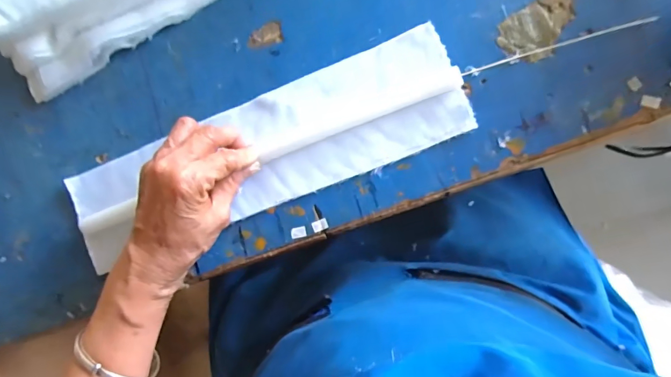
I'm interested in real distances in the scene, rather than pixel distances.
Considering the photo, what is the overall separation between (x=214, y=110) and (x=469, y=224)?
263mm

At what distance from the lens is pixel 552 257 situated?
1.194 feet

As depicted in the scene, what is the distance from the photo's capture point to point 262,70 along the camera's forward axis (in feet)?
1.065

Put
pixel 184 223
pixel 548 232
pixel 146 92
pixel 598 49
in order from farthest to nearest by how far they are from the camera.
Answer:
pixel 548 232 > pixel 146 92 > pixel 598 49 > pixel 184 223

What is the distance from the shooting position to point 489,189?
1.356 feet

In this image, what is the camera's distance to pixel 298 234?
311mm

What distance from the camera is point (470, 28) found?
309 millimetres

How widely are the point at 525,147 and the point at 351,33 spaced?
16.3cm

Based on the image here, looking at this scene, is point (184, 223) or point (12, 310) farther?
point (12, 310)

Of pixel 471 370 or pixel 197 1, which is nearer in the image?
pixel 471 370

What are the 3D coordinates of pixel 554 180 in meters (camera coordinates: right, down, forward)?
(0.599, -0.022, 1.091)

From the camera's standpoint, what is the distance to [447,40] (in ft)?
1.018

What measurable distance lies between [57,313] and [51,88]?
0.200 m

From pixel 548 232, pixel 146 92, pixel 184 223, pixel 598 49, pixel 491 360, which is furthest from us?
pixel 548 232

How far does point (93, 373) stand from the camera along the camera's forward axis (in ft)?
0.792

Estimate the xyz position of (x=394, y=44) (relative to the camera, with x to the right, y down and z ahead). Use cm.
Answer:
(4.6, -11.4, 30.9)

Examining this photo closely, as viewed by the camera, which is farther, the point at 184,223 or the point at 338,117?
the point at 338,117

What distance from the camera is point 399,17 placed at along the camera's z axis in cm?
31.5

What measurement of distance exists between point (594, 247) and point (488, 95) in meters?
0.987

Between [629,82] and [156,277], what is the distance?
368 mm

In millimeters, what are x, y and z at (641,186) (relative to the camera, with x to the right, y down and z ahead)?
(749, -5, 988)

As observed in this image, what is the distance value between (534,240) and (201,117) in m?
0.329

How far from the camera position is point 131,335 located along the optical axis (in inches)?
9.88
